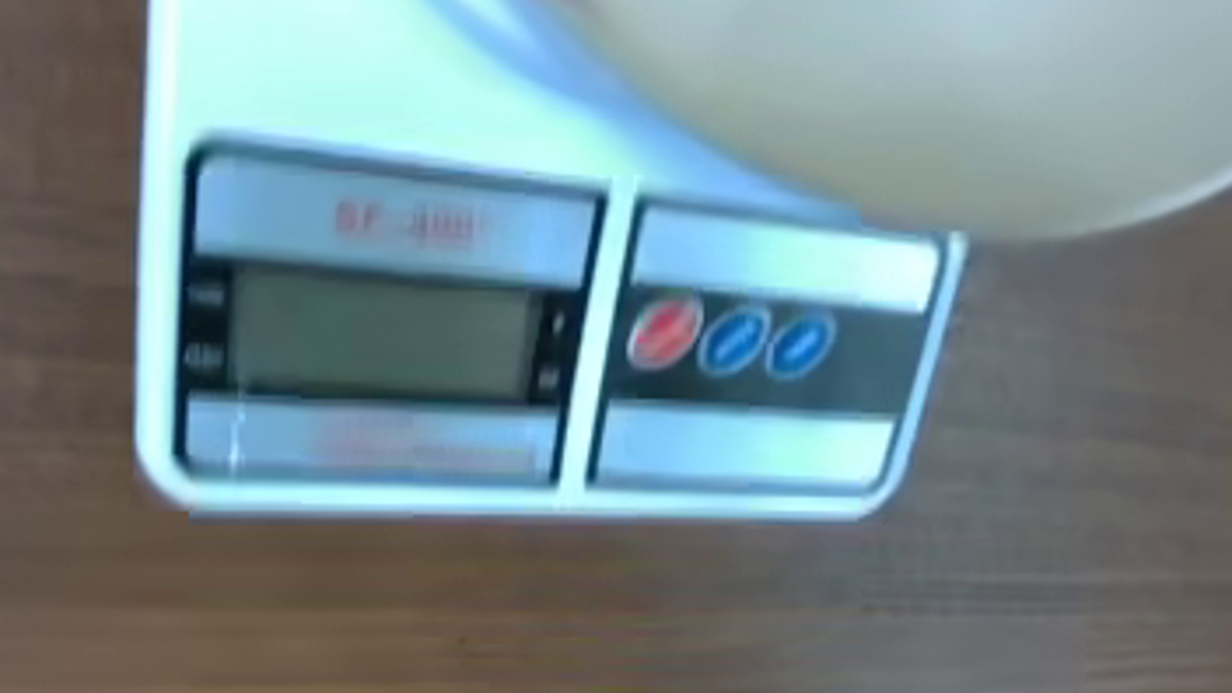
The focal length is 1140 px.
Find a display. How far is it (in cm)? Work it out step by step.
Location: (337, 334)
Edges: (232, 326), (532, 348)
Size in pixels = √((532 − 232)² + (348 − 326)²) = 301 px
True size ≈ 5.0 cm
Distance = focal length × true size / size in pixels = 1140 × 5.0 / 301 = 18.9 cm
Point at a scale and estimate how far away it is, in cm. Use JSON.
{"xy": [502, 313], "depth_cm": 19.7}
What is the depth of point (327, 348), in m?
0.189
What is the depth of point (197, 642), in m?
0.212
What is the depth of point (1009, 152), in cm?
15.5
